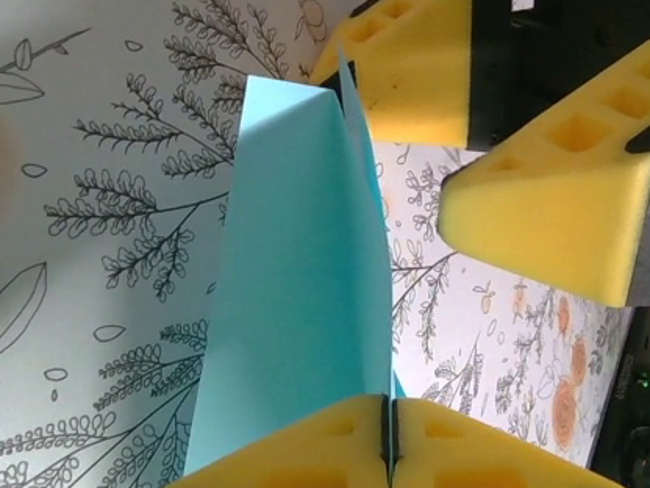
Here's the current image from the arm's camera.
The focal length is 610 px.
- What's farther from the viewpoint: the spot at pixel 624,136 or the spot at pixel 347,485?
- the spot at pixel 624,136
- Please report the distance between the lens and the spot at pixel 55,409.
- 12.6 centimetres
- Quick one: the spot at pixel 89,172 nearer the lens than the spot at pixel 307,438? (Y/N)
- N
